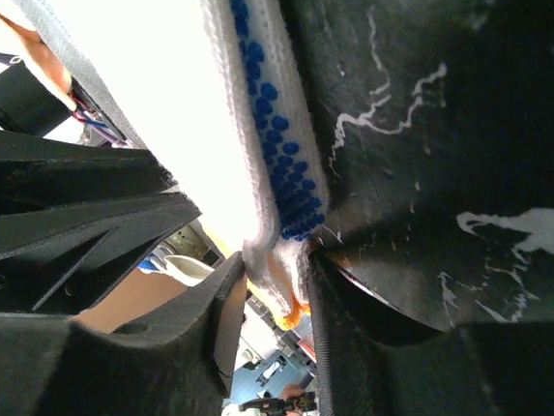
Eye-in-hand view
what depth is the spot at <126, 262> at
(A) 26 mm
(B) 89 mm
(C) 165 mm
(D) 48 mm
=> C
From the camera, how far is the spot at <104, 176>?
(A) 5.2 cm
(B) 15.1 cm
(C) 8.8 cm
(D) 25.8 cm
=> B
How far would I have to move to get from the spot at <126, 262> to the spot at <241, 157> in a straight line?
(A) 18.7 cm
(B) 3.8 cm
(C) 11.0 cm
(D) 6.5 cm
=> C
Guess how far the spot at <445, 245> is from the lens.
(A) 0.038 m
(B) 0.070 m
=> B
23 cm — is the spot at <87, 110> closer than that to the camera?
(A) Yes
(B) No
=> B
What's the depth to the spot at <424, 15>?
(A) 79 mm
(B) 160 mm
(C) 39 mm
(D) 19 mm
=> C
